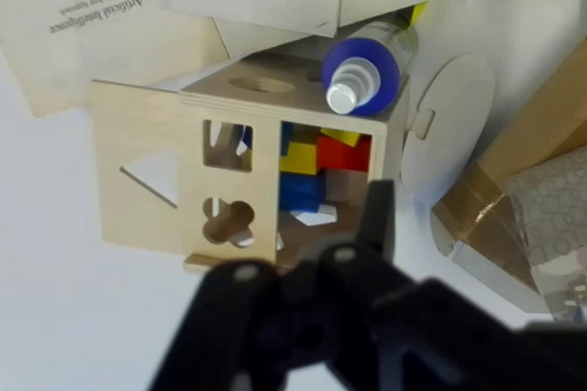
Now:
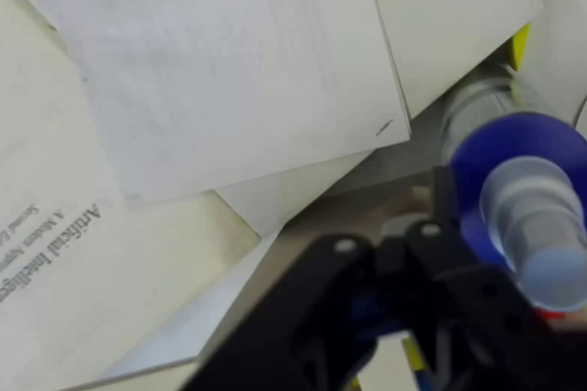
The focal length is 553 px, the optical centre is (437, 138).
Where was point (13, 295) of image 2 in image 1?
[71, 29]
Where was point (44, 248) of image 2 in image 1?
[100, 9]
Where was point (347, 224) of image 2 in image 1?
[281, 69]
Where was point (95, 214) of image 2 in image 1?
[138, 2]
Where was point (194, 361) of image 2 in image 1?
[175, 93]
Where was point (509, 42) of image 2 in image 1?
[411, 8]
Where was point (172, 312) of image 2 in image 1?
[159, 77]
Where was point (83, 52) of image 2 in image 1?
out of view
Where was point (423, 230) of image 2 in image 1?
on the gripper
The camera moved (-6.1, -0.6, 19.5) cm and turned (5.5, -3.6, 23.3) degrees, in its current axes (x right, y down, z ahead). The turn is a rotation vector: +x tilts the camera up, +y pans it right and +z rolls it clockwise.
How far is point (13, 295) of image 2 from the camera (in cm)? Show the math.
Match in image 1: (71, 29)
Lens distortion: small
Corrected for the turn = (71, 29) rotated by (-5.5, 3.6, -23.3) degrees = (117, 225)
Disparity in x = 117 - 13 = 104 px
Pixels from centre = 117 - 437 = -320 px
Depth = (focal length · move right - pixels from centre · move ahead) / disparity = (553 · (-6.1) - (-320) · 19.5) / 104 = (-3373.3 - (-6240)) / 104 = 2866.7 / 104 = 27.6 cm
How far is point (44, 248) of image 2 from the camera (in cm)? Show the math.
Match in image 1: (100, 9)
Lens distortion: small
Corrected for the turn = (100, 9) rotated by (-5.5, 3.6, -23.3) degrees = (135, 196)
Disparity in x = 135 - 44 = 91 px
Pixels from centre = 135 - 437 = -302 px
Depth = (focal length · move right - pixels from centre · move ahead) / disparity = (553 · (-6.1) - (-302) · 19.5) / 91 = (-3373.3 - (-5889)) / 91 = 2515.7 / 91 = 27.6 cm
